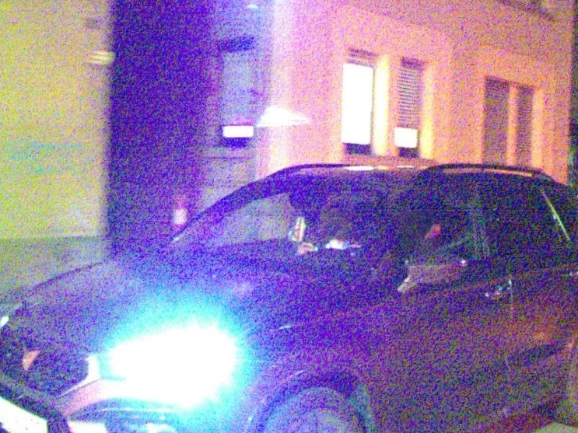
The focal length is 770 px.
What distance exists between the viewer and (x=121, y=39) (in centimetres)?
1353

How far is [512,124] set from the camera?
15.9 metres

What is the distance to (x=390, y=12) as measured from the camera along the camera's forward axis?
12.3m

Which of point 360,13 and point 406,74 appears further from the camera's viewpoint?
point 406,74

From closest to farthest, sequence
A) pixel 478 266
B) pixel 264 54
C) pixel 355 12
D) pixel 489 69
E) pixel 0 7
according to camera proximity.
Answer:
pixel 478 266, pixel 0 7, pixel 264 54, pixel 355 12, pixel 489 69

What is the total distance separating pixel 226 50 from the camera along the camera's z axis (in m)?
11.9

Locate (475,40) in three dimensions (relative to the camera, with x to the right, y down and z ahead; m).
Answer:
(3.36, -3.09, 14.21)

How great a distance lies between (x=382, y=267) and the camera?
16.5 ft

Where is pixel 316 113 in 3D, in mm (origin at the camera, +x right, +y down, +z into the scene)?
(379, -1427, 11158)

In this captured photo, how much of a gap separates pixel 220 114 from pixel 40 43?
14.3ft

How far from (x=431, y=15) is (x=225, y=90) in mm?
3824

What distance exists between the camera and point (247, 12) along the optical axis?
1129 cm

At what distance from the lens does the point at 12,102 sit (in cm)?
775

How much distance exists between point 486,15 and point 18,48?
945cm

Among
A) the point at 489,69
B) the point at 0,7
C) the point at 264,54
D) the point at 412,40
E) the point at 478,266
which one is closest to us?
the point at 478,266

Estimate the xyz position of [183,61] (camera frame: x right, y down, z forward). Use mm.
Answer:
(-1721, -2413, 12308)

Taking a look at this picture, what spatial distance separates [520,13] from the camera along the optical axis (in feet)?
50.1

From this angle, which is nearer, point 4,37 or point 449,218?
point 449,218

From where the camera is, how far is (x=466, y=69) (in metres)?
14.0

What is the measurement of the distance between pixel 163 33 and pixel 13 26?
5.14 metres

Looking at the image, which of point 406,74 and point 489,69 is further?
point 489,69

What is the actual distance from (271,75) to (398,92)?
8.46 feet

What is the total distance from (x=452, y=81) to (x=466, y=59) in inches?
24.3
